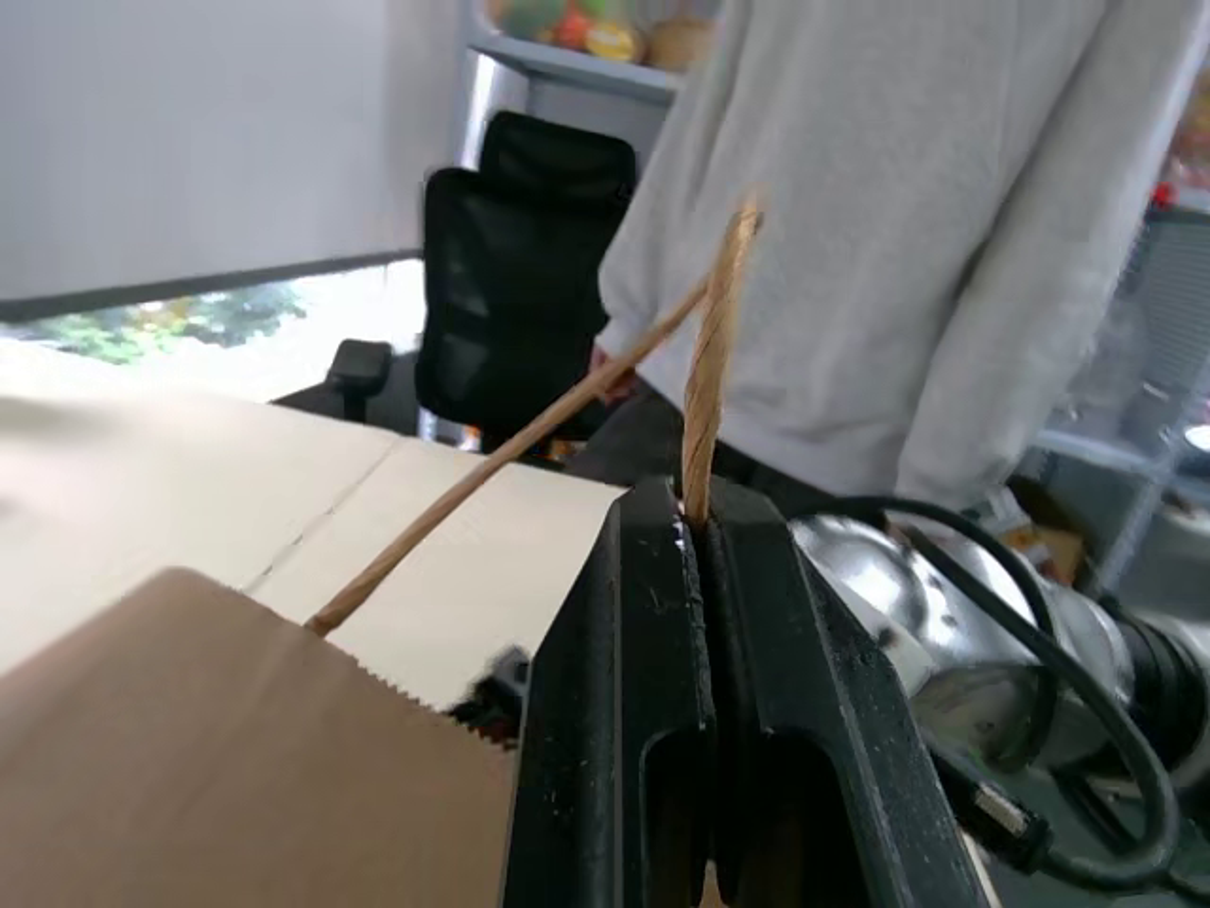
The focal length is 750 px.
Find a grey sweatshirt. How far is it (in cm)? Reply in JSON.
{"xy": [910, 209], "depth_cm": 56.9}
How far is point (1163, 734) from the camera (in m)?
0.261
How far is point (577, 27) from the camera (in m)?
1.443
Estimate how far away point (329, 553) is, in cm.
46.3
